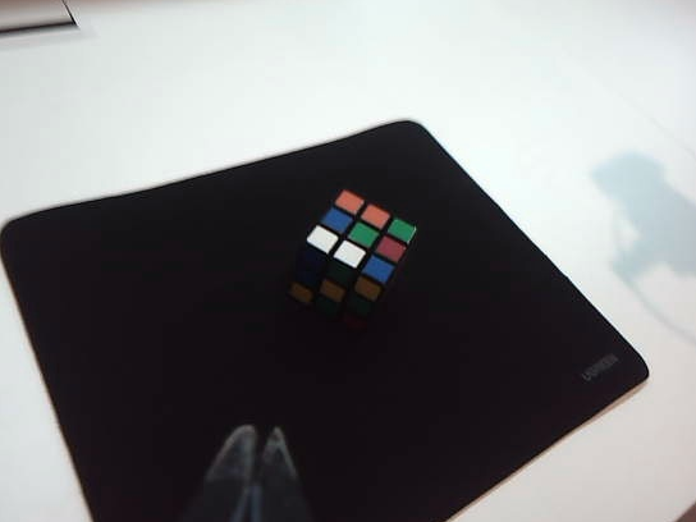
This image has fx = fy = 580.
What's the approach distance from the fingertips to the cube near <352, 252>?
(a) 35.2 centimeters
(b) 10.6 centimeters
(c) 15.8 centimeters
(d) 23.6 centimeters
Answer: d
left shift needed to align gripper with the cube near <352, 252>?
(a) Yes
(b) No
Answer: b
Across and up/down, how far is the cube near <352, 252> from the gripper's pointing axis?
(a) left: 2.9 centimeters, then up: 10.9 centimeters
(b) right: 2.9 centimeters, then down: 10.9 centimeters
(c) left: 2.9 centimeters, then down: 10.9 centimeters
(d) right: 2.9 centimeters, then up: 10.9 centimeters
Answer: b
